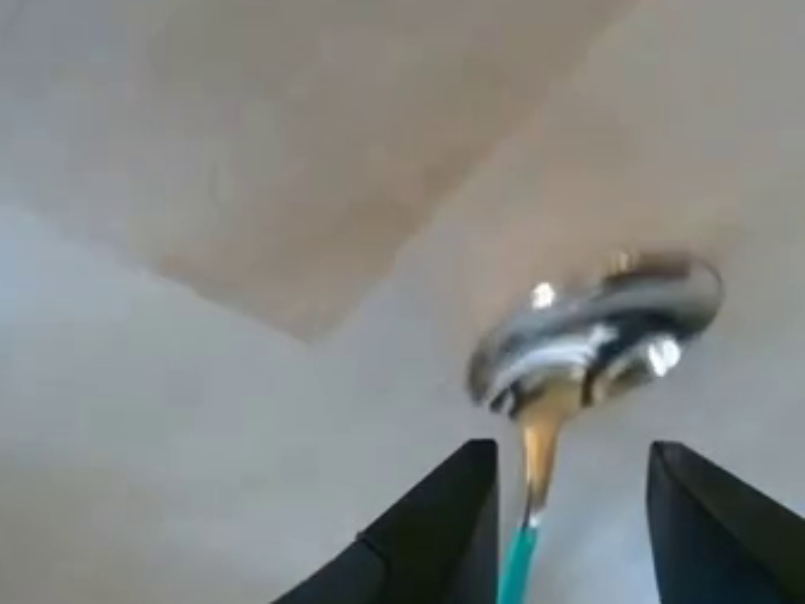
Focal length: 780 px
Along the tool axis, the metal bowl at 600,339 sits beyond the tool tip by 5.0cm.
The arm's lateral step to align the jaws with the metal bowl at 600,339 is 0.7cm to the right.
